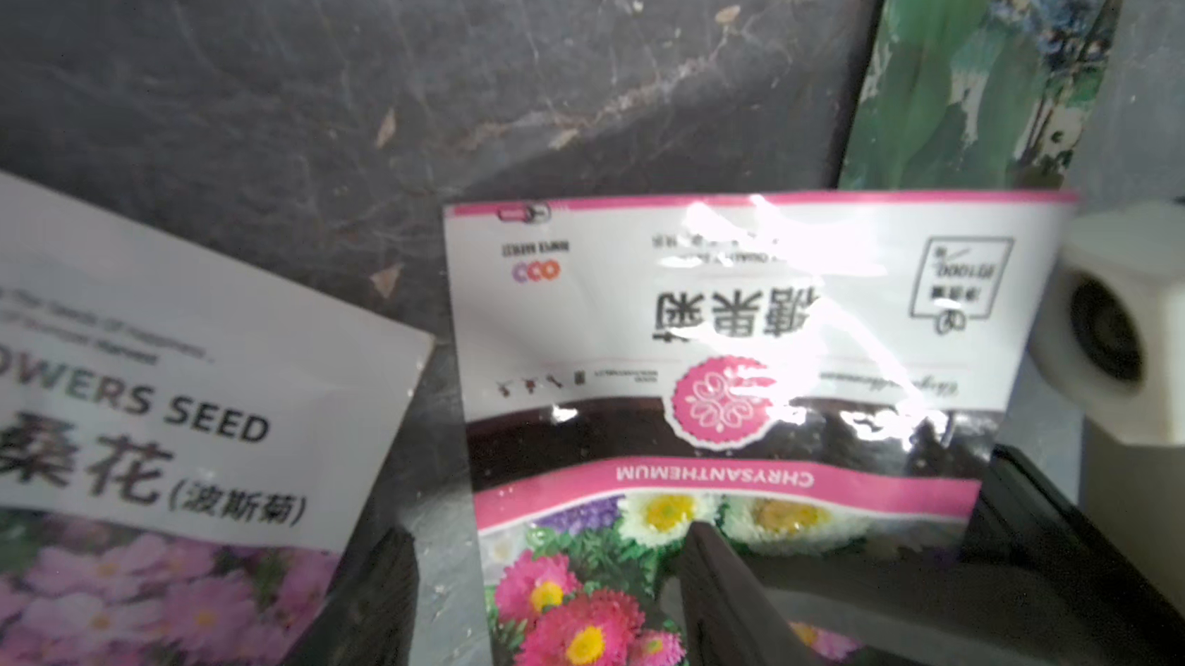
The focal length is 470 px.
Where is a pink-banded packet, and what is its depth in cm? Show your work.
Pixel: (748, 363)
Edges: (470, 466), (989, 453)
Size in the image = √((989 - 470)² + (466 - 453)²) = 519 px
True size ≈ 10.8 cm
Distance from the camera = focal length · true size / size in the image = 470 · 10.8 / 519 = 9.8 cm
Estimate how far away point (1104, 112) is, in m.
0.19
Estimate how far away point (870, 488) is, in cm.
10.3
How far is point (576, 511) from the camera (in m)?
0.11
